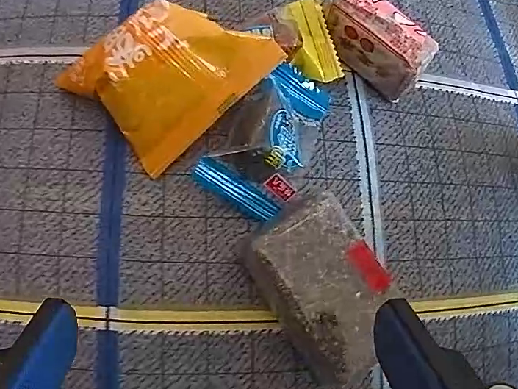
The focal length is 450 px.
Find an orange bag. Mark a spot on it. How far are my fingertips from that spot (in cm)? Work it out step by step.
Where the fingertips would meet: pixel (226, 302), depth ≈ 13.1 cm
Orange bag: pixel (168, 79), depth ≈ 15.3 cm
Forward = object depth - fingertip depth = 15.3 - 13.1 = 2.2 cm
Right of the fingertips ≈ -2.0 cm
Down from the fingertips ≈ -7.1 cm
Total distance = sqrt(forward^2 + right^2 + down^2) = sqrt(2.2^2 + (-2.0)^2 + (-7.1)^2) = 7.7 cm
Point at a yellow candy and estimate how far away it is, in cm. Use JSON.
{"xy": [315, 38], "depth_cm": 18.2}
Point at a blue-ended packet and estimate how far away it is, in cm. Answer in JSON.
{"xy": [267, 148], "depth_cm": 15.9}
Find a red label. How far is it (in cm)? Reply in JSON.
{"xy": [369, 267], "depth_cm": 14.5}
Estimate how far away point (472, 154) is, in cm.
19.5
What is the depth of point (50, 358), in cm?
9.1
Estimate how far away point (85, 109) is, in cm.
17.8
